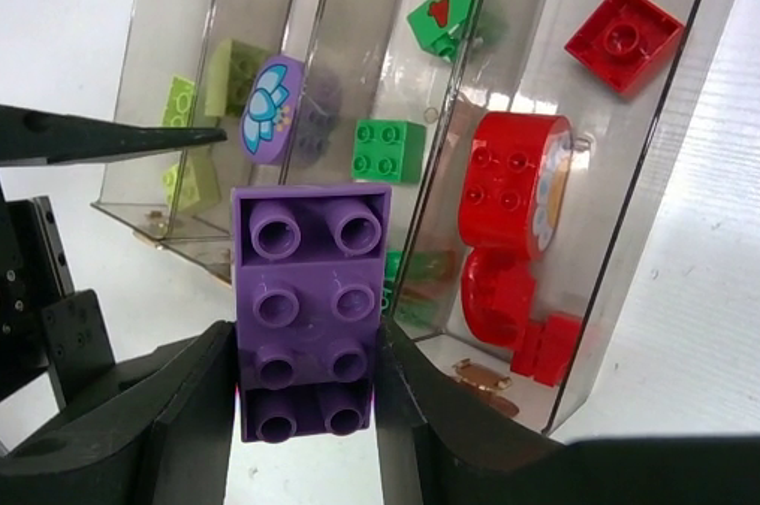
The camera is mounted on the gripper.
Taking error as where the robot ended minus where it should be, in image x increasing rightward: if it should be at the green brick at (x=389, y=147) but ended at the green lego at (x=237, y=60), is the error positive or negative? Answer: negative
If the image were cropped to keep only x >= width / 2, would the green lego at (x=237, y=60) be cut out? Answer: yes
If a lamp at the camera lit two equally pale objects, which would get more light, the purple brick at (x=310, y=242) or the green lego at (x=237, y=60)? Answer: the purple brick
